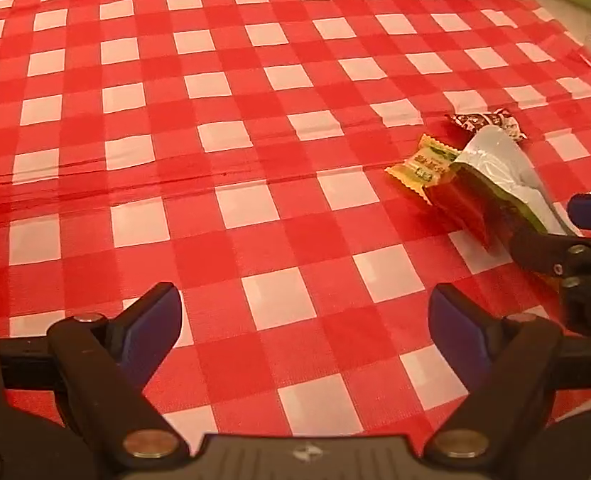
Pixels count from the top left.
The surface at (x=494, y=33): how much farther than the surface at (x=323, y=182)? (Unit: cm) 12.6 cm
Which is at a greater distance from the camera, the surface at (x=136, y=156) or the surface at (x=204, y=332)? the surface at (x=136, y=156)
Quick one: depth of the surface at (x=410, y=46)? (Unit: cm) 38.7 cm
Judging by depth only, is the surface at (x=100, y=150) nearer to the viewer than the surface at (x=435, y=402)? no
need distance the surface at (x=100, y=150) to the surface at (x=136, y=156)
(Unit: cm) 2.3 cm
